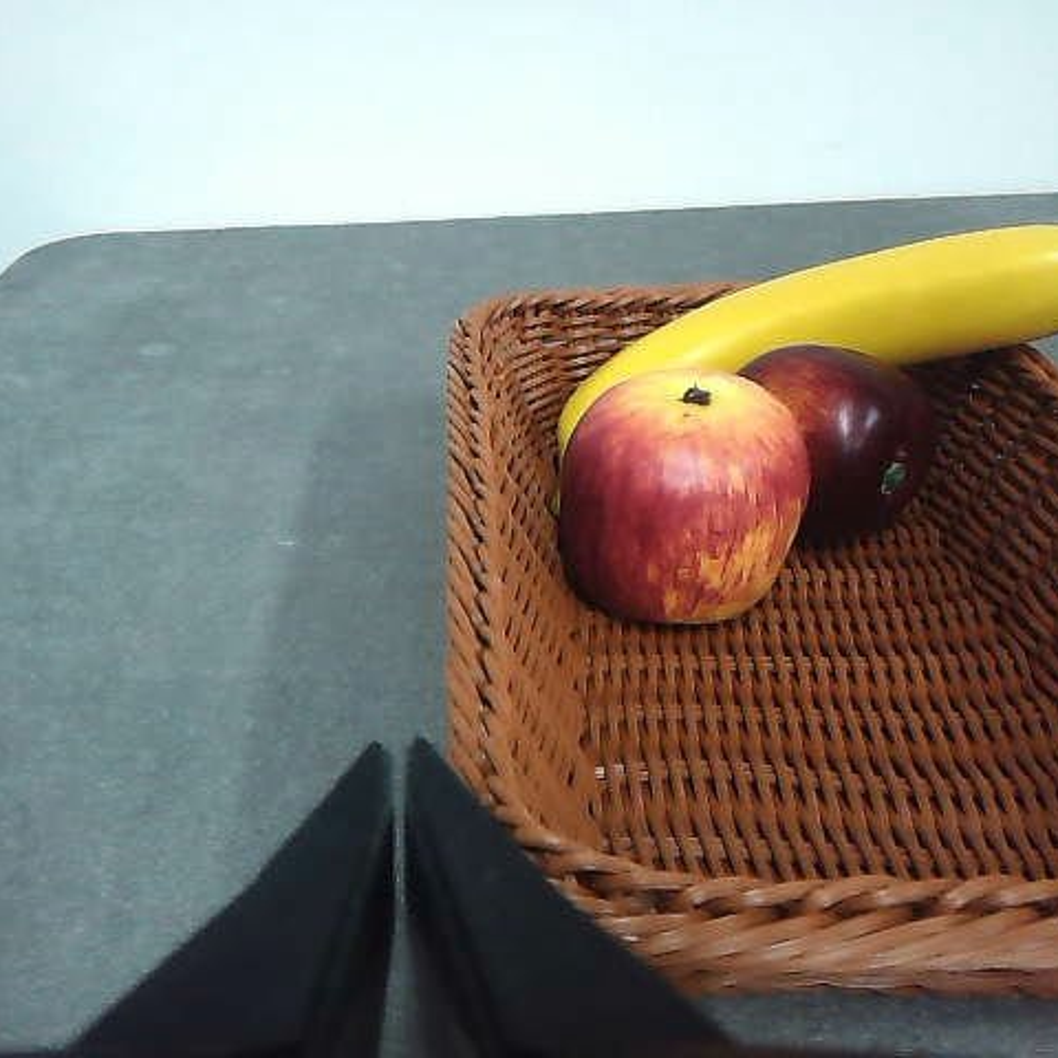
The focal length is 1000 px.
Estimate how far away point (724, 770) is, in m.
0.261
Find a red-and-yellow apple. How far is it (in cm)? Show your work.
Pixel: (684, 474)
Opposite edges: (684, 369), (684, 622)
Size in the image = 622 − 369 = 253 px
Physical size ≈ 7.5 cm
Distance from the camera = focal length × physical size ÷ size in the image = 1000 × 7.5 ÷ 253 = 29.6 cm
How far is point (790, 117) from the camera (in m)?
0.649
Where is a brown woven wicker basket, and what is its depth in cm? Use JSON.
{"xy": [827, 787], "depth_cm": 25.5}
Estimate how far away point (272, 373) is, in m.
0.500
